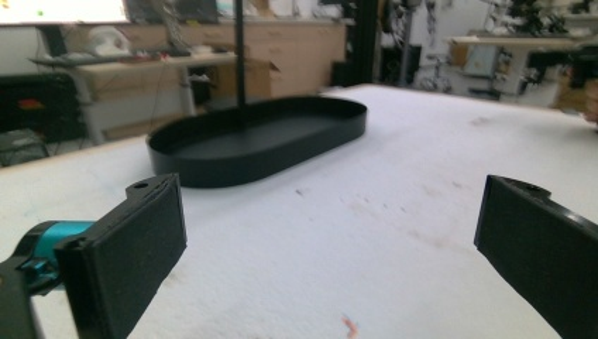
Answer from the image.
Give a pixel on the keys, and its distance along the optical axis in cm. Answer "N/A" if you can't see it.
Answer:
N/A
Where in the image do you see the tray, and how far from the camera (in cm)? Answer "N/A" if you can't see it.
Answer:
x=212, y=170, 27 centimetres
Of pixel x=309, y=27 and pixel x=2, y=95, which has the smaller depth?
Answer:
Pixel x=2, y=95
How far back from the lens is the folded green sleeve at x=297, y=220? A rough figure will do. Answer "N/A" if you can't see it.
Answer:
N/A
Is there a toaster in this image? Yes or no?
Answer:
No
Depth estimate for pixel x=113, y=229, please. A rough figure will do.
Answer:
6 centimetres
